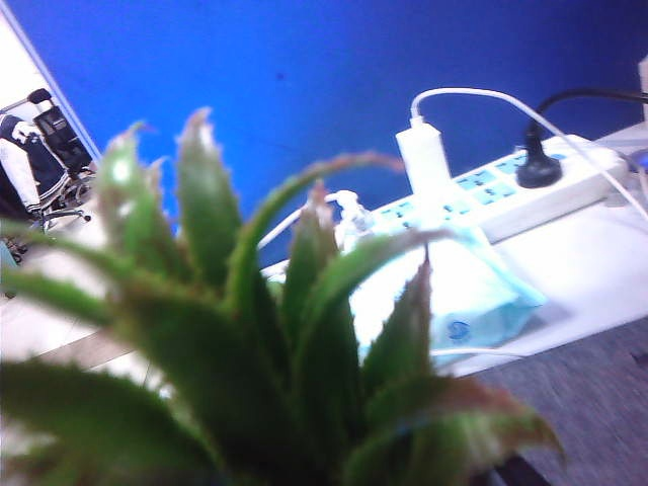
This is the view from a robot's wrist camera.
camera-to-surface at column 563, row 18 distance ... 18.5 inches.
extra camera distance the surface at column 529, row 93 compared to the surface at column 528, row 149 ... 2.9 inches.
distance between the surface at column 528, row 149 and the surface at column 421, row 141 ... 3.8 inches.
